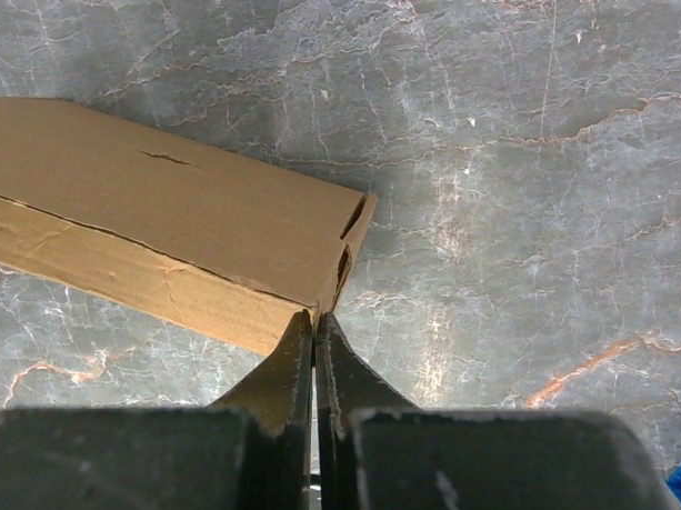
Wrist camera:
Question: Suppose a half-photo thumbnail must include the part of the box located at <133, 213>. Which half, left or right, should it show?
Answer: Left.

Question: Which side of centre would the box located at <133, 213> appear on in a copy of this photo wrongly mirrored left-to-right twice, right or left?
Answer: Left.

